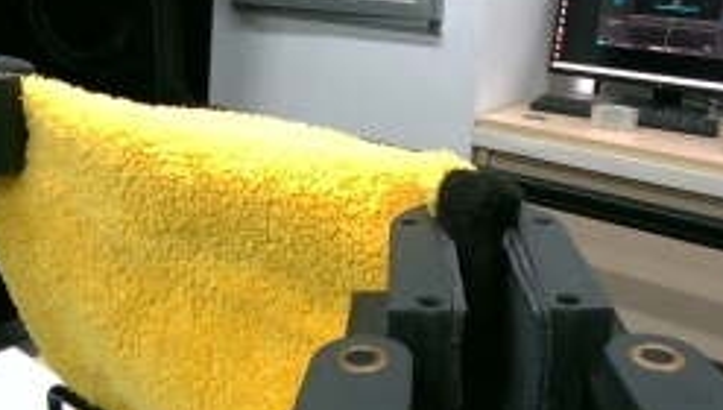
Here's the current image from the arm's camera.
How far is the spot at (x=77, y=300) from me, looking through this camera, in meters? 0.158
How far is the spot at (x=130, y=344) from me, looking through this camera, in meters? 0.151
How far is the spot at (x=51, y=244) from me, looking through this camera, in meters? 0.162
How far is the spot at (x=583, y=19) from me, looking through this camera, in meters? 1.670
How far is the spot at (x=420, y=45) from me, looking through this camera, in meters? 1.476
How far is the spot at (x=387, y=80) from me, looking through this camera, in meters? 1.549
